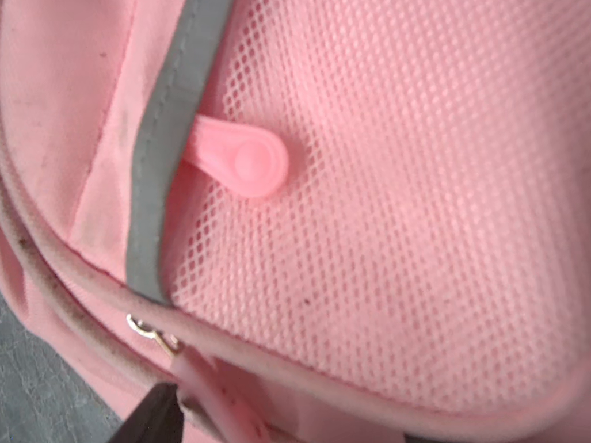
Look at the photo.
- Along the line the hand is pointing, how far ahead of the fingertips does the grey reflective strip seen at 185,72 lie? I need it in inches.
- 0.7 in
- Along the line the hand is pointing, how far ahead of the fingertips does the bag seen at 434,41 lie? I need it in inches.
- 0.4 in
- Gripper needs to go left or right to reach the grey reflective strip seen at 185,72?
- Left
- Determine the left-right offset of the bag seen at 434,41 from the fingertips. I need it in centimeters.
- 2.7 cm right
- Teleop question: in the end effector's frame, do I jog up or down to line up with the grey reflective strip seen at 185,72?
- Up
